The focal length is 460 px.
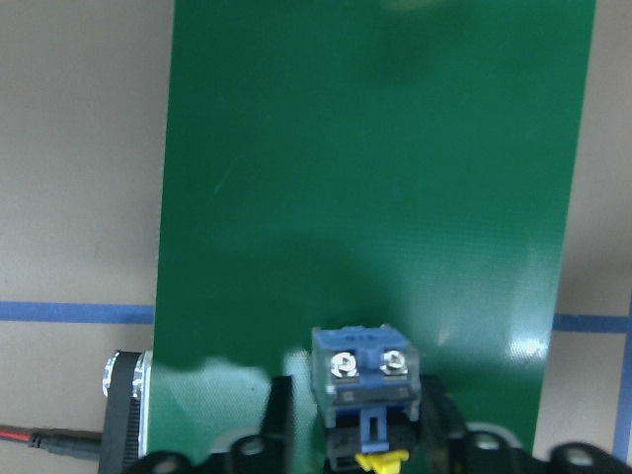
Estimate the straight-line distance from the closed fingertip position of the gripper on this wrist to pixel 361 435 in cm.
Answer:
2.4

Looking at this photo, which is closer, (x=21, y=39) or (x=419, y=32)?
(x=419, y=32)

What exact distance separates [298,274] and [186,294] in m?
0.04

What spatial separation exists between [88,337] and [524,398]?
209 mm

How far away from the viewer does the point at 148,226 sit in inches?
9.25

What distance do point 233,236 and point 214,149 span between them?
0.03 m

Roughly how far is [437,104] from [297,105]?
0.05 m

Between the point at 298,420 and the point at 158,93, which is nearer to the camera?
the point at 298,420

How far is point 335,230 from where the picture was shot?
167mm

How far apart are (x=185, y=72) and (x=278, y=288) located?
83mm

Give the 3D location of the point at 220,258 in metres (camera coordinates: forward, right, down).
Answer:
(0.166, -0.035, 0.007)

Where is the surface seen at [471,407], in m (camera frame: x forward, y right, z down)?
(0.176, 0.059, 0.065)

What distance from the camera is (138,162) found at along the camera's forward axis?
23.2cm

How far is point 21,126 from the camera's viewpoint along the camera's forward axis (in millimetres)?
226

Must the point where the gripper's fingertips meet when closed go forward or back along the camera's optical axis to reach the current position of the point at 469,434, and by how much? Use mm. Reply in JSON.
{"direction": "back", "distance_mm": 45}

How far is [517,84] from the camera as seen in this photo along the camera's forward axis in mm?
165

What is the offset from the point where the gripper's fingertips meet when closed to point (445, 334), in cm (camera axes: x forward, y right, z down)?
(1.3, 3.5, -2.1)

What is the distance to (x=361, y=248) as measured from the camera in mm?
168

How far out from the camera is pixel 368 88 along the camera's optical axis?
0.16 m

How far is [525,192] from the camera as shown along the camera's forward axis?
0.17 meters

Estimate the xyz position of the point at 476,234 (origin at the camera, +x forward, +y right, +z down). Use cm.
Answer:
(17.0, 5.8, -0.2)

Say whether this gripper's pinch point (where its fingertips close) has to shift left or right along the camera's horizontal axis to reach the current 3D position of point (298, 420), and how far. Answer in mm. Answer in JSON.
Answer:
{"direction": "left", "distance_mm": 20}

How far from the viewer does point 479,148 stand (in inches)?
6.55

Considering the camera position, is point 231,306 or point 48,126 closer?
point 231,306
